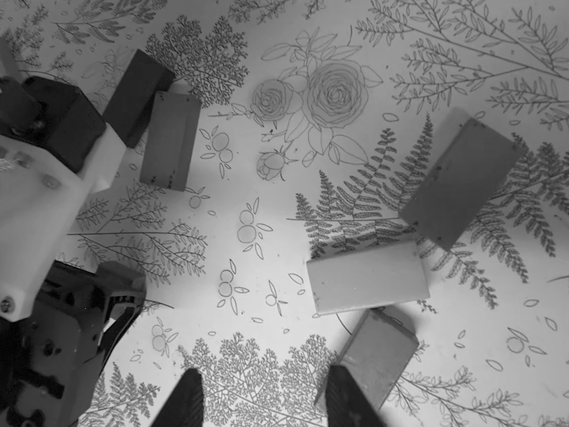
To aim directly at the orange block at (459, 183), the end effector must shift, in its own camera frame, up.
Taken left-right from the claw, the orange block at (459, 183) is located 0.101 metres to the right.
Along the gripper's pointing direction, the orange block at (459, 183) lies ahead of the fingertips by 0.098 metres.
